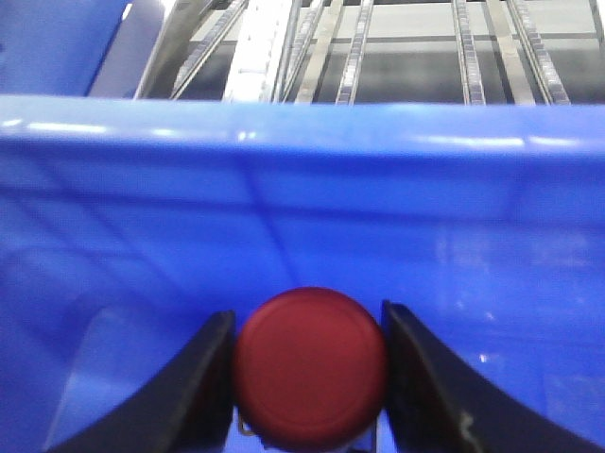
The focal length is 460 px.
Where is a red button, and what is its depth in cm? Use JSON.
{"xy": [309, 360], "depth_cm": 9.6}
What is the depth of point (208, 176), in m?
0.124
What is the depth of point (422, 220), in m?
0.128
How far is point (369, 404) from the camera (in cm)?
9.3
